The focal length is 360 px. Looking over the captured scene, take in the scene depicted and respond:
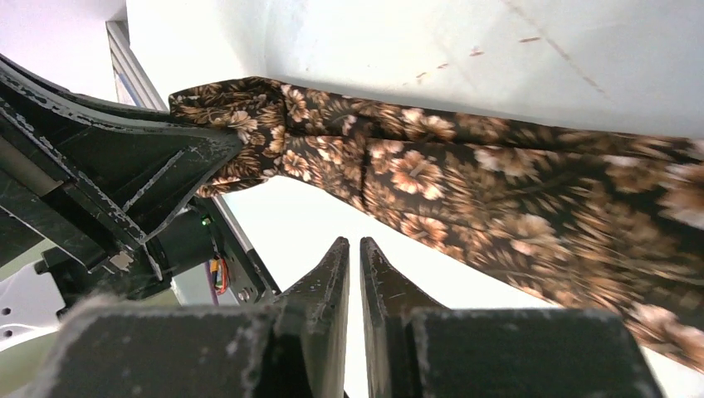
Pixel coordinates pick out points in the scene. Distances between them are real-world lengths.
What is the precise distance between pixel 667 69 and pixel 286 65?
0.18m

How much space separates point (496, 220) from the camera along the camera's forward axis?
137 millimetres

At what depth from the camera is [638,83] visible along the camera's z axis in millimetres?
101

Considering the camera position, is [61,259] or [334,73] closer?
[334,73]

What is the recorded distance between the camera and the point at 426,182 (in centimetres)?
15.6

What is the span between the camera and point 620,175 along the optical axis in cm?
10.5

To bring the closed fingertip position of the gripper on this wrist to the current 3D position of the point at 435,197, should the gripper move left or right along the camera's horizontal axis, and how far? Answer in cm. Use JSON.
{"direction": "right", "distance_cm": 3.6}

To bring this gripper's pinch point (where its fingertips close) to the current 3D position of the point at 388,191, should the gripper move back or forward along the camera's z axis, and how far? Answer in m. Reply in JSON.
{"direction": "forward", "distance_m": 0.024}

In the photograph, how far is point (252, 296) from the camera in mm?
393

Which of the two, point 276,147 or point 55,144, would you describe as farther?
point 276,147

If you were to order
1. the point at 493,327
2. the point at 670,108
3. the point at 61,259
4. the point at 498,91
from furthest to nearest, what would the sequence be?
the point at 61,259
the point at 498,91
the point at 670,108
the point at 493,327

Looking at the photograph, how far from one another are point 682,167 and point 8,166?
228 millimetres

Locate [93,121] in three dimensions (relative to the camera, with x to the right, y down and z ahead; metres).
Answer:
(-0.117, -0.035, 0.159)

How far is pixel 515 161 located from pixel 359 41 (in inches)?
3.68

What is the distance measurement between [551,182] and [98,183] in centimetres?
20.2

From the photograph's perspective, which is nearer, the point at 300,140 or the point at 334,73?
the point at 334,73

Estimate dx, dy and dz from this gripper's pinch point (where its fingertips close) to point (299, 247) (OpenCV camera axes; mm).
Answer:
(-45, 21, 144)

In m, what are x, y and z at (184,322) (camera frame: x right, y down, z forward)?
(-0.016, 0.012, 0.034)

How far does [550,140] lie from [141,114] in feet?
0.66

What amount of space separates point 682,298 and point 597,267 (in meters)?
0.02

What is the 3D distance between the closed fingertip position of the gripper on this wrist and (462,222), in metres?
0.05

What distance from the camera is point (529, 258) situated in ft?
0.44

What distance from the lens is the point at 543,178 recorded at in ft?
0.40

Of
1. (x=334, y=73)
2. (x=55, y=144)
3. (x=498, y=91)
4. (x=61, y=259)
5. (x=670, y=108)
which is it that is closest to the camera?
(x=670, y=108)

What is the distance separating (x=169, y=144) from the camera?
19.4 centimetres

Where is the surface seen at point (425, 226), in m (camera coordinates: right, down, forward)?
(0.033, 0.013, 0.167)

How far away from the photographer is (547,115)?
12.2cm
